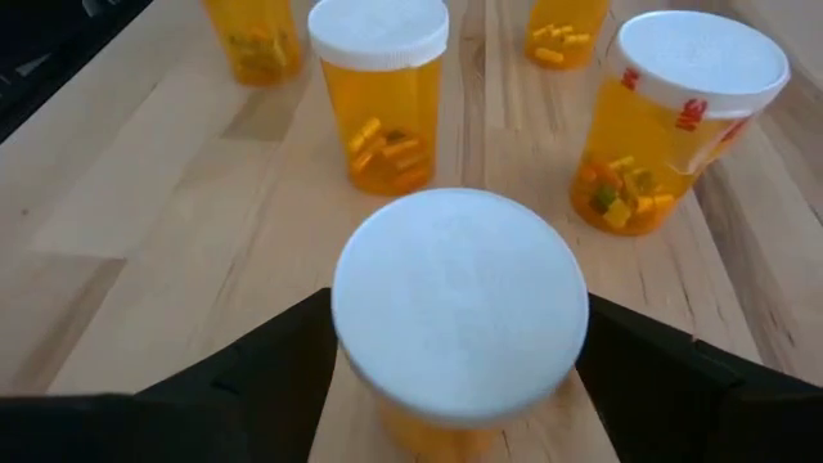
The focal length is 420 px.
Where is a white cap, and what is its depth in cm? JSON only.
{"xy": [461, 296], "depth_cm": 7.3}
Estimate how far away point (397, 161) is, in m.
0.16
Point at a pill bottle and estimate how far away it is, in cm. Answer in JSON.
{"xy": [696, 68], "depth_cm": 11.4}
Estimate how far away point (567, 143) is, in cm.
19.3
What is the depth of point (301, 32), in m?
0.26
